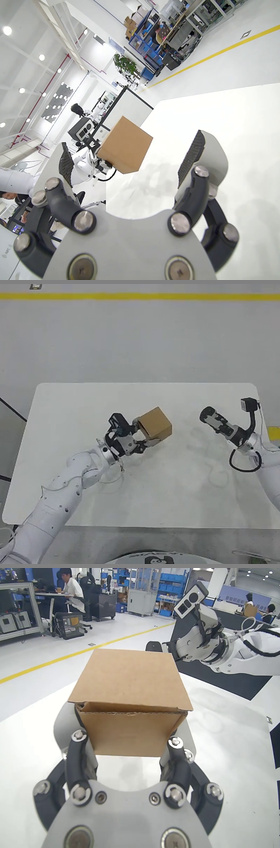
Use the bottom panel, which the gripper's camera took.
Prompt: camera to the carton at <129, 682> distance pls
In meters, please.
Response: 0.093 m

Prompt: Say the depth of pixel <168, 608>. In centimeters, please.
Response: 615.6 cm

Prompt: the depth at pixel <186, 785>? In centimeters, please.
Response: 6.7 cm

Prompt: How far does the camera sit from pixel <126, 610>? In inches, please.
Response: 221.8 in

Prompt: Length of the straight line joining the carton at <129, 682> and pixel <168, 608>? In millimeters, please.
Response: 7860 mm

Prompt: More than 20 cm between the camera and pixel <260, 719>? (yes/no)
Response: Yes

